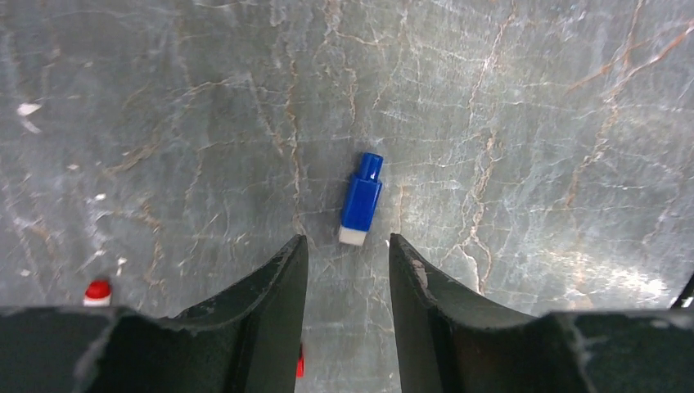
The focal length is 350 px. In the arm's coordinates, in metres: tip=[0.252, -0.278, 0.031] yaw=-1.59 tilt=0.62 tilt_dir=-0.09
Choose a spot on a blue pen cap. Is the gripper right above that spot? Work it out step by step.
Blue pen cap: at (361, 201)
Going straight down, the gripper lands at: (347, 235)
Gap right in the picture ≈ 0.007 m
Gap up in the picture ≈ 0.015 m
Picture right, in the arm's axes = (cos(yaw), sin(yaw)) = (cos(-1.59), sin(-1.59)) = (-0.019, -1.000)
Picture up, in the arm's axes = (-sin(yaw), cos(yaw)) = (1.000, -0.019)
Move = gap right · picture right + gap up · picture up = 0.007 · (-0.019, -1.000) + 0.015 · (1.000, -0.019) = (0.015, -0.007) m
New position = tip + move = (0.252, -0.278) + (0.015, -0.007) = (0.267, -0.285) m
Distance to move = √(0.015² + (-0.007)²) = 0.017 m
Lined up (within 0.02 m)? 0.017 < 0.02, so yes
